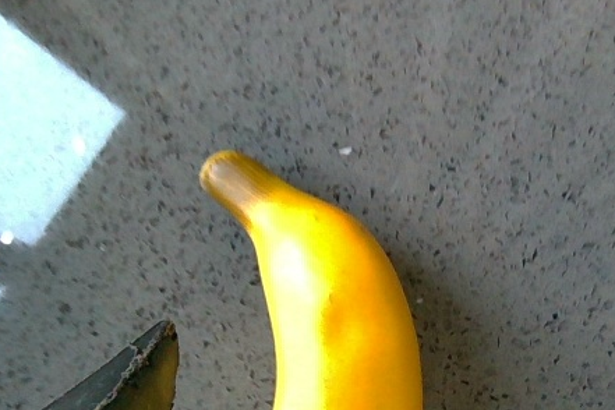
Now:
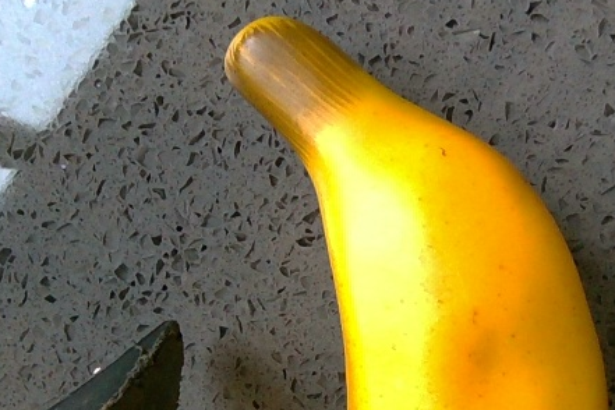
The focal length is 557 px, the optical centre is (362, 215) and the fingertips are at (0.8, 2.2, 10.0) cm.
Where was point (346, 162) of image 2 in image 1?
[267, 227]
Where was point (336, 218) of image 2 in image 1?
[263, 259]
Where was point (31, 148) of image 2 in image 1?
[80, 239]
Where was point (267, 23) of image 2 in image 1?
[222, 155]
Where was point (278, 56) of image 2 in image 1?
[229, 173]
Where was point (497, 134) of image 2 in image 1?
[367, 207]
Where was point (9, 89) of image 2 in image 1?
[66, 204]
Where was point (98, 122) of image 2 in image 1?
[123, 219]
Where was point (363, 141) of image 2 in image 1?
[275, 215]
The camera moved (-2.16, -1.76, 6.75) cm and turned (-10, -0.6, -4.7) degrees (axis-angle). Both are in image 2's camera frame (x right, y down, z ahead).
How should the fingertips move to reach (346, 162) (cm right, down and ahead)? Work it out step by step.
In image 1: (267, 227)
Lens distortion: small
With the camera's turn undone = (267, 227) rotated by (10, 0.6, 4.7) degrees = (275, 122)
Parallax in x = 275 − 346 = -71 px
Pixels from centre = 275 − 362 = -87 px
Depth = (focal length × move right − pixels from centre × move ahead) ÷ parallax = (557 × (-2.16) − (-87) × 6.75) ÷ (-71) = (-1203.12 − (-587.25)) ÷ (-71) = -615.87 ÷ (-71) = 8.7 cm
Right of the camera = (x − centre x) × depth ÷ focal length = (346 − 362) × 8.7 ÷ 557 = -0.2 cm
Down from the camera = (y − centre y) × depth ÷ focal length = (162 − 215) × 8.7 ÷ 557 = -0.8 cm
Offset = (right, down, depth) − fingertips = (-0.2, -0.8, 8.7) − (0.8, 2.2, 10.0) = (-1.0, -3.0, -1.3) cm
Between the fingers? no
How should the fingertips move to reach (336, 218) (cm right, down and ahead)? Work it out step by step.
In image 1: (263, 259)
Lens distortion: small
With the camera's turn undone = (263, 259) rotated by (10, 0.6, 4.7) degrees = (269, 154)
Parallax in x = 269 − 336 = -67 px
Pixels from centre = 269 − 362 = -93 px
Depth = (focal length × move right − pixels from centre × move ahead) ÷ parallax = (557 × (-2.16) − (-93) × 6.75) ÷ (-67) = (-1203.12 − (-627.75)) ÷ (-67) = -575.37 ÷ (-67) = 8.6 cm
Right of the camera = (x − centre x) × depth ÷ focal length = (336 − 362) × 8.6 ÷ 557 = -0.4 cm
Down from the camera = (y − centre y) × depth ÷ focal length = (218 − 215) × 8.6 ÷ 557 = 0.0 cm
Offset = (right, down, depth) − fingertips = (-0.4, 0.0, 8.6) − (0.8, 2.2, 10.0) = (-1.2, -2.2, -1.4) cm
Between the fingers? no
